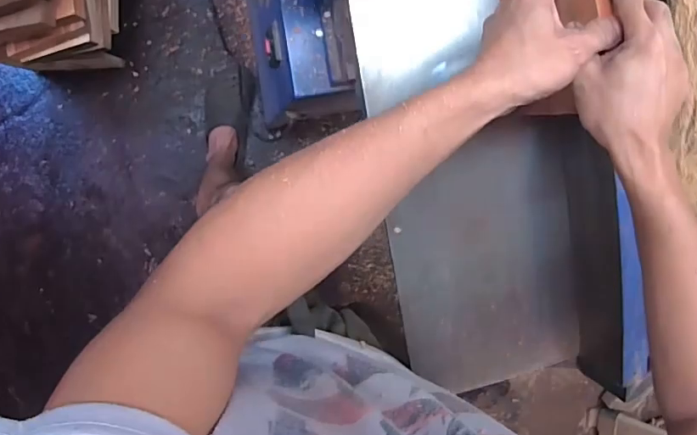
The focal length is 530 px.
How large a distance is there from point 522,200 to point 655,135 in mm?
237

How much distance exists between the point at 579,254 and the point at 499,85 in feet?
1.050

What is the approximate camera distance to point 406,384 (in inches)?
14.81

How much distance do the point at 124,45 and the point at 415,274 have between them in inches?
40.99

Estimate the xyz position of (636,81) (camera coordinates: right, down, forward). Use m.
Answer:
(0.195, -0.090, 0.309)

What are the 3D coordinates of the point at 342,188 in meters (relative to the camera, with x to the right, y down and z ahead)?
(-0.003, -0.017, 0.312)

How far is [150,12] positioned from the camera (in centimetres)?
116.3

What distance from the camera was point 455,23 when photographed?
506 mm

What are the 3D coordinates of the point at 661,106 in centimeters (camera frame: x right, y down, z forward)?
(21.8, -7.3, 31.2)

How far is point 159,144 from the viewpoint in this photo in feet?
3.990

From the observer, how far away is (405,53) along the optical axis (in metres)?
0.505

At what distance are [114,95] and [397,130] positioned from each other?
1107mm

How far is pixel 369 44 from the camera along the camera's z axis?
0.498 meters

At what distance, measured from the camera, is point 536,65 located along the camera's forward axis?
0.321 m

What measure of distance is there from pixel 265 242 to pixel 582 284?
430mm

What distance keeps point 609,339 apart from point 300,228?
1.315ft

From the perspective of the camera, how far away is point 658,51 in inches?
11.83

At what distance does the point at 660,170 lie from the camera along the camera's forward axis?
0.315 meters
